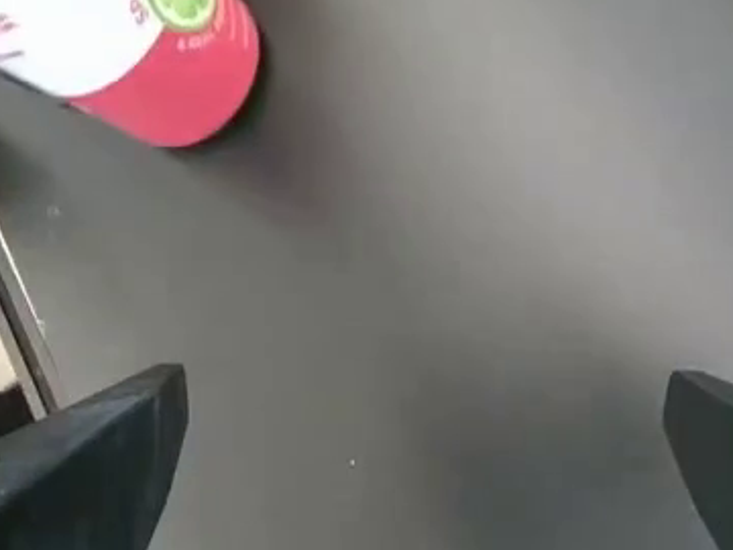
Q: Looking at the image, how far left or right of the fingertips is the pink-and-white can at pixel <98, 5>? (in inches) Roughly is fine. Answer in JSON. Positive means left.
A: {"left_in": 3}
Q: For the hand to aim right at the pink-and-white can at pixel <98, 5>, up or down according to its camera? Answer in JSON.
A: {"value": "up"}
